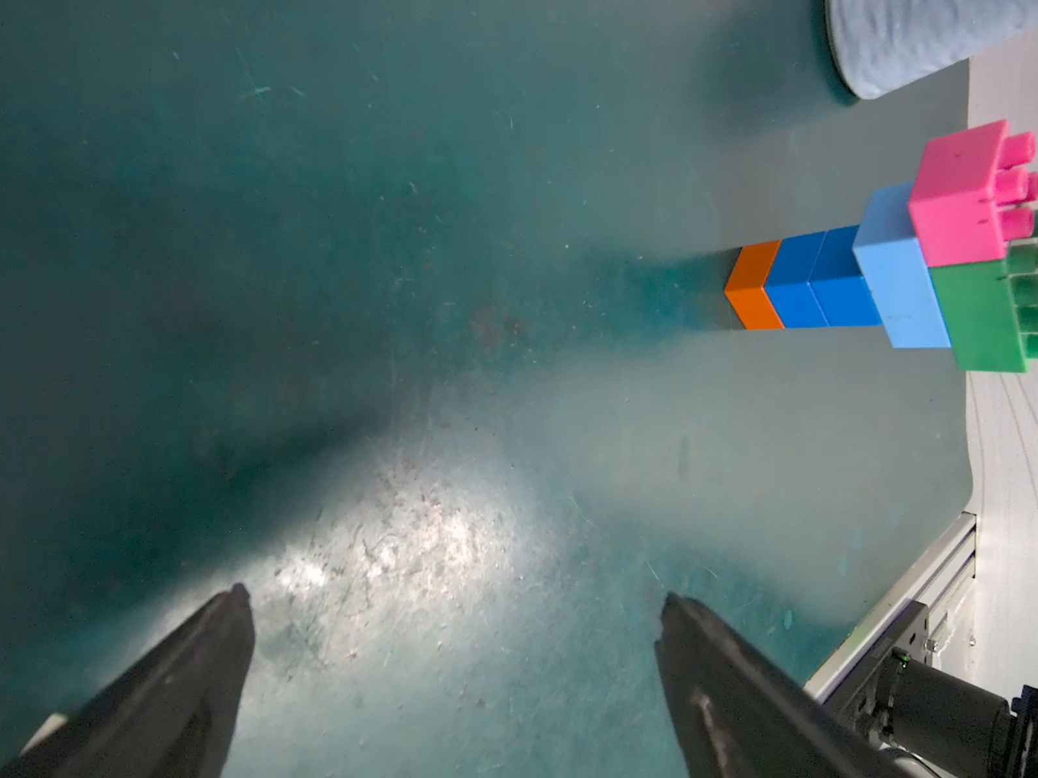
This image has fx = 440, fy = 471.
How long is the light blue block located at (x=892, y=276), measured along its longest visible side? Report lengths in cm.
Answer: 6.6 cm.
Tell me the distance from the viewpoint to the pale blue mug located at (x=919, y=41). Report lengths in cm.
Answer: 24.8 cm.
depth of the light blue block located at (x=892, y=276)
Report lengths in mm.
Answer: 175 mm.
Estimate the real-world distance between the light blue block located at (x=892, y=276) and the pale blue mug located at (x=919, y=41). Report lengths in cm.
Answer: 18.4 cm.
